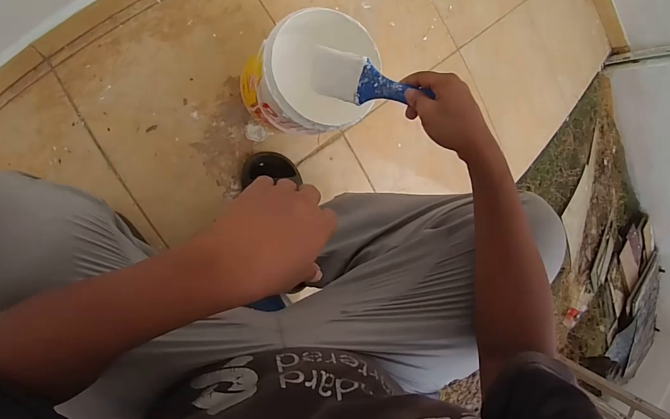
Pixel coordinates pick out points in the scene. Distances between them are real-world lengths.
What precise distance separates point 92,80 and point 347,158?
1.665 feet

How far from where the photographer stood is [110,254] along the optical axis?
28.8 centimetres

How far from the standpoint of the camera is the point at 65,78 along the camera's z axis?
1.715 feet

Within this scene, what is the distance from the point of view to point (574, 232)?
134.4cm

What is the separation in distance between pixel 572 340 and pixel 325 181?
152.6 cm

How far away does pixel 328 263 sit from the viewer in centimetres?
54.8

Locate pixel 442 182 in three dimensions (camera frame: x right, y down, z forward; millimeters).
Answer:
(255, -59, 889)

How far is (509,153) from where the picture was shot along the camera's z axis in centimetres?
98.6

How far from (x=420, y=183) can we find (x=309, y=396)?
0.65m

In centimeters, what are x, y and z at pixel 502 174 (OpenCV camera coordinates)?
(17.1, -3.1, 36.6)

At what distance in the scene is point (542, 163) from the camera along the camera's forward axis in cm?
117.3

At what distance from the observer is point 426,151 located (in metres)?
0.86

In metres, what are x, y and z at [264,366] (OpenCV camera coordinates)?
(-0.056, 0.138, 0.317)

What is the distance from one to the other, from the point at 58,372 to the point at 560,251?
53.8 cm

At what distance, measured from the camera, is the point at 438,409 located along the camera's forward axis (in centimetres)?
25.2

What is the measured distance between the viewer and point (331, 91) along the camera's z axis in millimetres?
513
